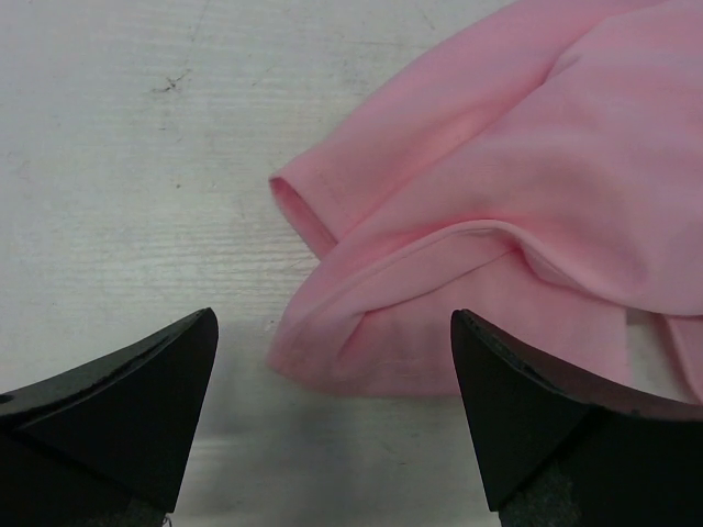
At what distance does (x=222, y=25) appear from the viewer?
0.196m

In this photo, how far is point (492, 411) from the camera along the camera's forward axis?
0.108 metres

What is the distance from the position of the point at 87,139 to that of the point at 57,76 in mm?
31

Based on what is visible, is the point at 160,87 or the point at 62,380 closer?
the point at 62,380

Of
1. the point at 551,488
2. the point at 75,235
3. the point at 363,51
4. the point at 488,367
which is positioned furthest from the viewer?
the point at 363,51

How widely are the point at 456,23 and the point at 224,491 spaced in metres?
0.239

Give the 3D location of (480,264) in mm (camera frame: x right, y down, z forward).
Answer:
(55, -2, 182)

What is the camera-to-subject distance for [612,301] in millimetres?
172

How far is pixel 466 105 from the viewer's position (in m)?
0.189

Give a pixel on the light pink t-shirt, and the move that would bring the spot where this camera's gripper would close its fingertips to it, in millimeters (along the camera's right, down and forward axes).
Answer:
[527, 165], offset (73, -56, 14)

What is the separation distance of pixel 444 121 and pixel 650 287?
0.104 meters

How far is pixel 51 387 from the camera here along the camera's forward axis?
8.3 cm

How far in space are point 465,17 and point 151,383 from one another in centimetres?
21.7

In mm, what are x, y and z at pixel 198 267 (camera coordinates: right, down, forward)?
(-64, 0, 182)

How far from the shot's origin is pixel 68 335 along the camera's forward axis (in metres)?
0.172

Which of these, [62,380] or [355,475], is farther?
[355,475]

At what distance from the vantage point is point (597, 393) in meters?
0.076

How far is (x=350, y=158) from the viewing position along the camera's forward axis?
0.585 ft
